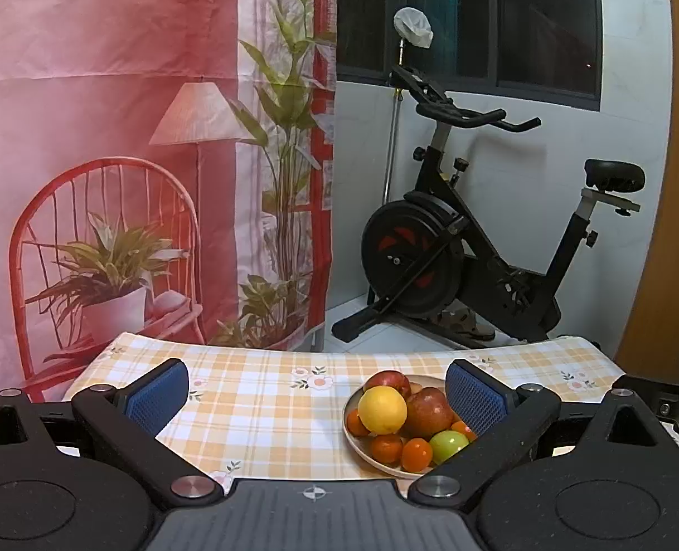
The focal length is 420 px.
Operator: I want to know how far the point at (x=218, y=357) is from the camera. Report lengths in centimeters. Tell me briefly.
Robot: Depth: 65.3 cm.
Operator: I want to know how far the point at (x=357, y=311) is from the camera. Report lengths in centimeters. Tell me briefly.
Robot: I'd say 178.6 cm.
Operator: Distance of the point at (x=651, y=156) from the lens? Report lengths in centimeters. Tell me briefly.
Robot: About 112.8 cm.
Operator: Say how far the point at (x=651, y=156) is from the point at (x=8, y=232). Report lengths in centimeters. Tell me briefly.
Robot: Close to 177.3 cm.
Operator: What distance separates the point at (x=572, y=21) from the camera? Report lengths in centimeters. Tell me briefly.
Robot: Estimated at 124.2 cm.
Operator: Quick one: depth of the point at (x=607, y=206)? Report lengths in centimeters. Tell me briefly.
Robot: The depth is 129.7 cm.
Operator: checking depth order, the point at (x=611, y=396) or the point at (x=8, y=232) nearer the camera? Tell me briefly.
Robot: The point at (x=611, y=396).
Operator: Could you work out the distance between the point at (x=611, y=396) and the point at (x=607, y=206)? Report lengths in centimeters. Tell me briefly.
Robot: ~154.9 cm
